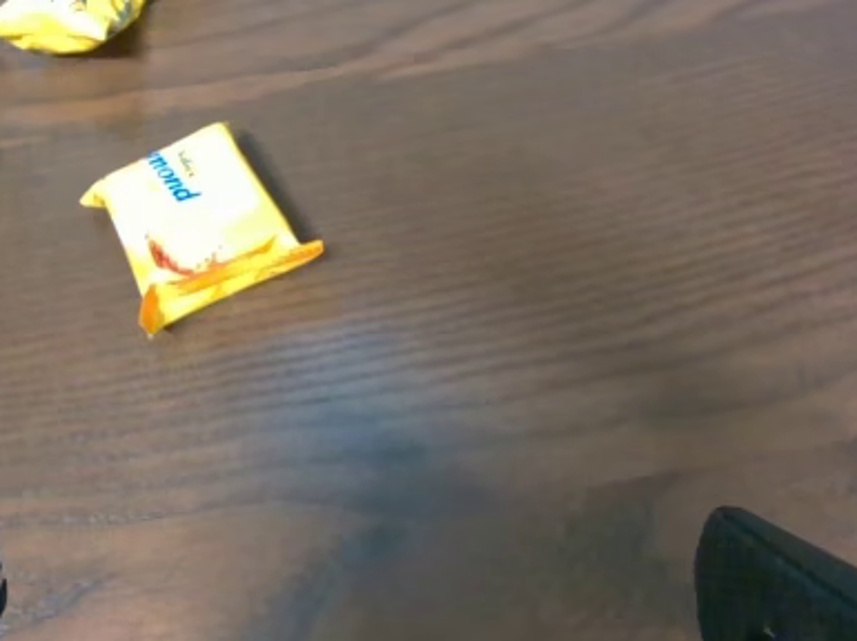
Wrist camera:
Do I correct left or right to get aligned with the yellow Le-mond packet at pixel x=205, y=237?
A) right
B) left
B
